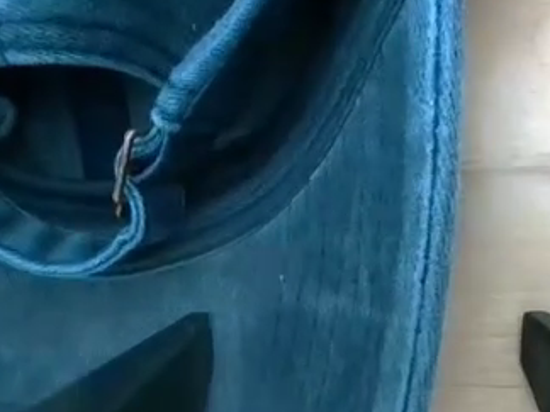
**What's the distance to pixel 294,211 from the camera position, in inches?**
4.5

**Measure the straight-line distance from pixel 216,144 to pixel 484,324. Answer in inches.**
2.6

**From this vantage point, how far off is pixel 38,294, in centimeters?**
13.7

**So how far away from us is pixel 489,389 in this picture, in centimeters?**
10.7

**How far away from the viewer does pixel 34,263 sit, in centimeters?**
12.0

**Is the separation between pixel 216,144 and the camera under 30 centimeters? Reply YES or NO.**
YES.

